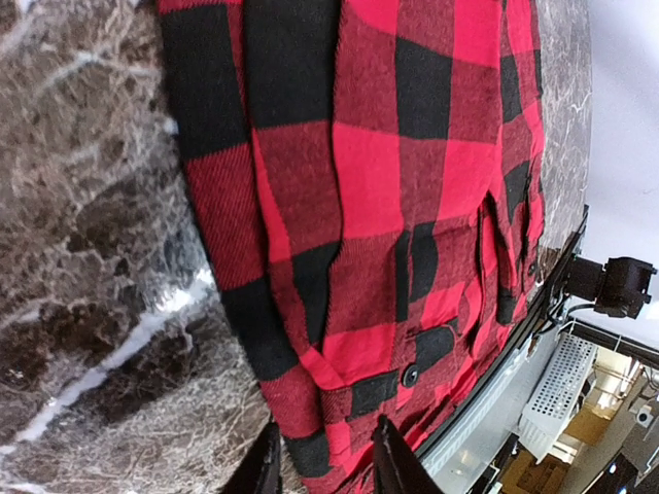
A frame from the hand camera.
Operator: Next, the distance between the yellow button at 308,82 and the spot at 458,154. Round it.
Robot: Yellow button not visible
